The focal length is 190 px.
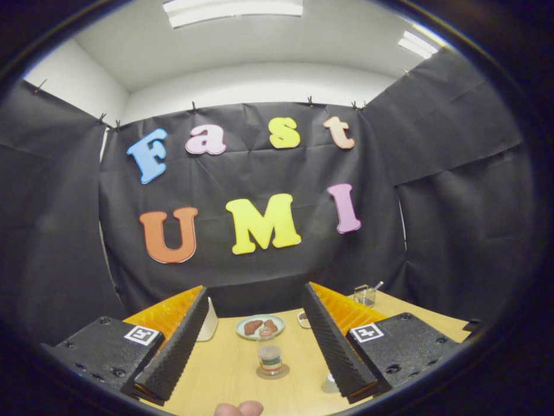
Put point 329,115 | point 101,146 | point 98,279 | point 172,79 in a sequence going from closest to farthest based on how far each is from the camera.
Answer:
point 98,279 → point 101,146 → point 329,115 → point 172,79

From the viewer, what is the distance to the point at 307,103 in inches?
48.74

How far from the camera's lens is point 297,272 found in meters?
0.903

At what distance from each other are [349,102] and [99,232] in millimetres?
2090

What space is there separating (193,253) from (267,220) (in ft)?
1.318

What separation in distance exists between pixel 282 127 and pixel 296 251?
850 millimetres

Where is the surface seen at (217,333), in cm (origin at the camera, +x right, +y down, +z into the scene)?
(-22.7, 59.4, 60.4)

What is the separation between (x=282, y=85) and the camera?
148.8 centimetres

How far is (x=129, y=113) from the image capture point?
131.3 cm

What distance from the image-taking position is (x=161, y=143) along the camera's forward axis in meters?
0.942

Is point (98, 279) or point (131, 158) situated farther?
point (131, 158)

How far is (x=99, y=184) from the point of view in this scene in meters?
0.739

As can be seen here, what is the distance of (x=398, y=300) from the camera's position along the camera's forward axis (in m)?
0.668

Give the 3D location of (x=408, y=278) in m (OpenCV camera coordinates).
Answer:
(0.924, 0.533, 1.009)

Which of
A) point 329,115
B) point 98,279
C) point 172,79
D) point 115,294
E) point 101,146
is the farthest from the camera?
point 172,79

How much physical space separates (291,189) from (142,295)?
1046 mm

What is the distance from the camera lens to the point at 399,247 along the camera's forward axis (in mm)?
1065

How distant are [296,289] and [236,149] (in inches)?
35.98

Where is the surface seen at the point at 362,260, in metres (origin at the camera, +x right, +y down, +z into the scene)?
(0.504, 0.337, 1.001)

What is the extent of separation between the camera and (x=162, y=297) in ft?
2.421

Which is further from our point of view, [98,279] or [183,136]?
[183,136]

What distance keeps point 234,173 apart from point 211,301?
2.480 feet

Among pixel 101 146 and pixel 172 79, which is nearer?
pixel 101 146
